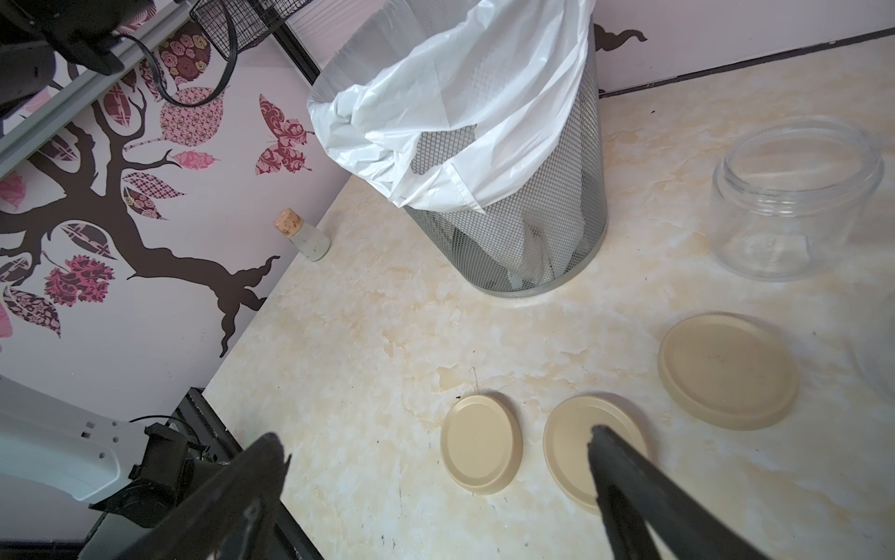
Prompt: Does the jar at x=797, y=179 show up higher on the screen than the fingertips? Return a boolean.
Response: true

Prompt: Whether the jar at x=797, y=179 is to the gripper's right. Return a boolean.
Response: true

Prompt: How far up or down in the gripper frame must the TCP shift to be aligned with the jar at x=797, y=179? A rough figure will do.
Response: 0.04 meters up

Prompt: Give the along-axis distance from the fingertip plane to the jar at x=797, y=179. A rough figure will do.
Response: 0.19 meters

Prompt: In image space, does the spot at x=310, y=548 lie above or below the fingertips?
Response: below

